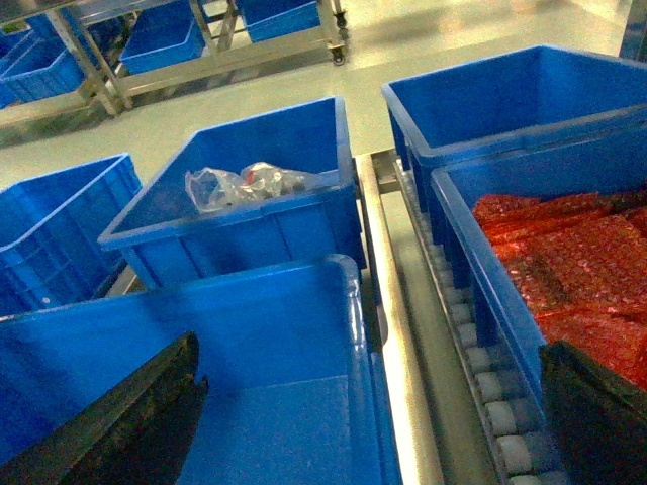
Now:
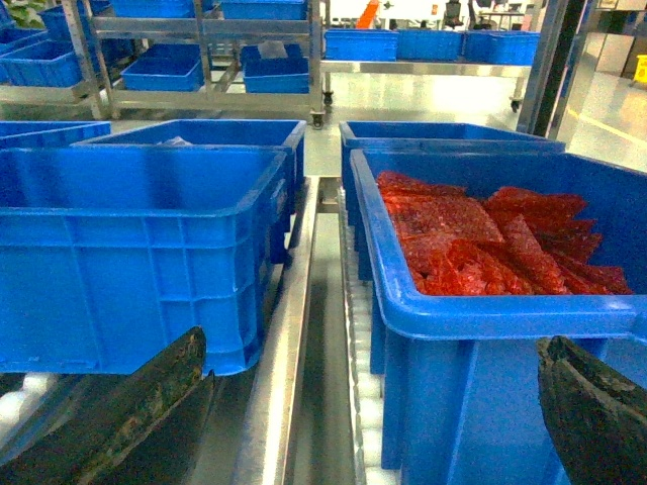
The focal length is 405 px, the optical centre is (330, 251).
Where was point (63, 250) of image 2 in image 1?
out of view
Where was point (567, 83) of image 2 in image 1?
out of view
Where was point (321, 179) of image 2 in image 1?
[372, 156]
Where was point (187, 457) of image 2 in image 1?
on the gripper
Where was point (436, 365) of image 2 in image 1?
out of view
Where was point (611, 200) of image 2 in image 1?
out of view
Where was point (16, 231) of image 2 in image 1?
out of view
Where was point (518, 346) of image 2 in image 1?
out of view
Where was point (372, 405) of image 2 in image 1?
out of view
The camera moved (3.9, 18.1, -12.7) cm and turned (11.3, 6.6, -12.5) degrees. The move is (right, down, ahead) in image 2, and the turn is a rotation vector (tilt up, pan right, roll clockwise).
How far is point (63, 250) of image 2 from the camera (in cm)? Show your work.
Match in image 1: out of view, so can't triangulate
Depth ≈ 32.0 cm
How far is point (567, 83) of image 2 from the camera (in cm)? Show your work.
Match in image 1: out of view, so can't triangulate
Depth ≈ 83.0 cm
